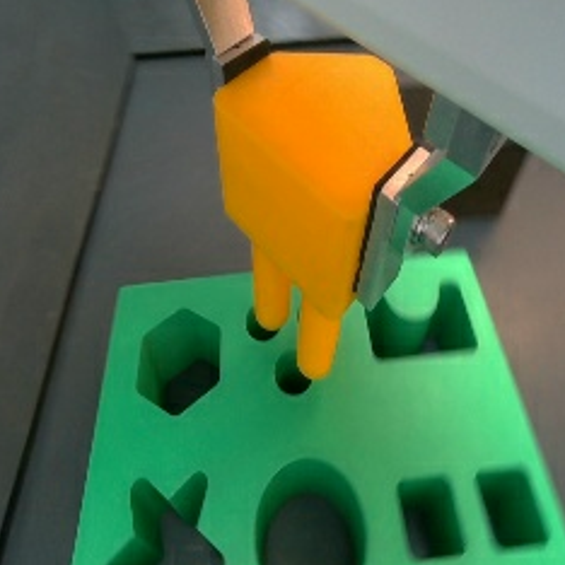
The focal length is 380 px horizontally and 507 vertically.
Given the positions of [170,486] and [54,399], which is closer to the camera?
[170,486]

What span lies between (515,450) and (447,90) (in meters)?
0.173

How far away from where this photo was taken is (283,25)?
47.3 centimetres

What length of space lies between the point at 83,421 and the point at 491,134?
268 millimetres

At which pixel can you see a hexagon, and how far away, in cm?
(177, 360), 25.7 cm

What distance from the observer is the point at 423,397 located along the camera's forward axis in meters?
0.203

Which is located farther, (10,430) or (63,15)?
(63,15)

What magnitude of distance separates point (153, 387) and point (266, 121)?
0.164 m

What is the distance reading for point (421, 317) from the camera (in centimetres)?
22.7

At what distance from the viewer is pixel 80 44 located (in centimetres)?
38.6

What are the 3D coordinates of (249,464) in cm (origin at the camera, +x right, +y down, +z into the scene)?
(-1.7, 6.9, 19.0)

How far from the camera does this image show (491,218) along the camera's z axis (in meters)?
0.329

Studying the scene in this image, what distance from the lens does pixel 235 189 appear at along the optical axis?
14.7 cm

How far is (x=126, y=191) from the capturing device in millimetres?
359

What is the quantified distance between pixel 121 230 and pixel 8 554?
0.195m

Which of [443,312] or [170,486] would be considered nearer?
[170,486]

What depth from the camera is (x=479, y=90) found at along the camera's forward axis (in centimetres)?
6.6

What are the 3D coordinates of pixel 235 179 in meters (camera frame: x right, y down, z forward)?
(-0.018, -0.029, 0.144)
